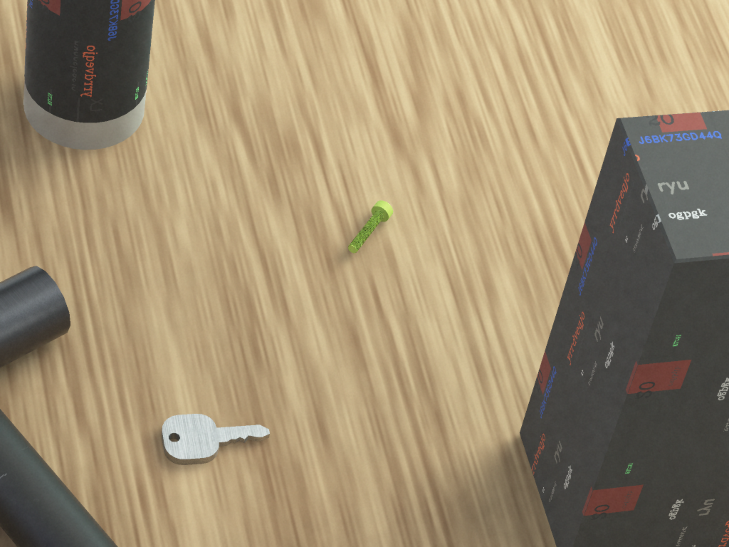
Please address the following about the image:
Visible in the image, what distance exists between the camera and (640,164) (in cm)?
72.1

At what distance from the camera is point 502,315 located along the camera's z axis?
0.89 metres

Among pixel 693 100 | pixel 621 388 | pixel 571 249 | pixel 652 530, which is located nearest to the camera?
pixel 621 388

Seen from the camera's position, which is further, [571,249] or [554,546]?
[571,249]

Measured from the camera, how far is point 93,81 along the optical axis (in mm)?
890

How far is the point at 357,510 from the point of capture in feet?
2.71

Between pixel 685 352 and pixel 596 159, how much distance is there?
0.23m

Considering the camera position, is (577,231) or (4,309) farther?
(577,231)

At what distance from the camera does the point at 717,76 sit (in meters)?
0.99

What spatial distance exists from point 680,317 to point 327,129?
258mm

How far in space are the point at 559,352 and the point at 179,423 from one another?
5.37 inches

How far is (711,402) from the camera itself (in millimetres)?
759

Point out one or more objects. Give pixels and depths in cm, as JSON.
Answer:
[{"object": "key", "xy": [203, 438], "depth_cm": 83.2}]

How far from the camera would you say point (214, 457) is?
2.727 ft

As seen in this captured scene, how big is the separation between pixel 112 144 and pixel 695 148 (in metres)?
0.28

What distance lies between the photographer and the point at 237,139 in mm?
932

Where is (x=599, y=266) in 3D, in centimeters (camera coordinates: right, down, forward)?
(7.5, -0.2, 76.0)

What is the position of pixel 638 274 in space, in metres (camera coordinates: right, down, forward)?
(0.084, 0.000, 0.726)
